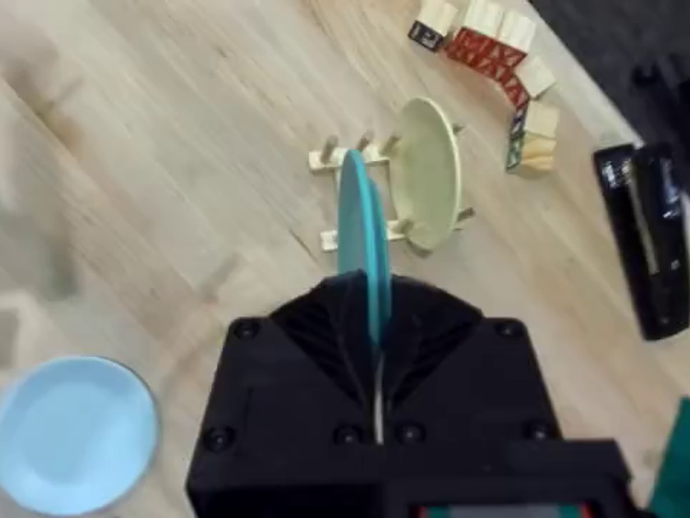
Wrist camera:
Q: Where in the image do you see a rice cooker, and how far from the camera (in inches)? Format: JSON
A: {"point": null, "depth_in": null}
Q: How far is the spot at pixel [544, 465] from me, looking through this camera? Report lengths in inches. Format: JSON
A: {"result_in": 4.0}
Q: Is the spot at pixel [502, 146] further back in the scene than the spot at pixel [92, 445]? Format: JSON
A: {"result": true}
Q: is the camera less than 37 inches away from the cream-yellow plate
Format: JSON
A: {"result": true}
